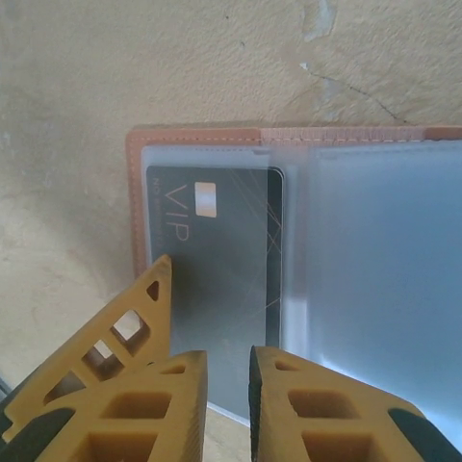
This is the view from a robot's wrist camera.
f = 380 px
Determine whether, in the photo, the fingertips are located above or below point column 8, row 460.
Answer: Above.
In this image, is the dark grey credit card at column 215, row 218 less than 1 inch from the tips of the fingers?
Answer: Nope.
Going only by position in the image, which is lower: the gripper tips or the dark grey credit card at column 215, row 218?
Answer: The gripper tips.
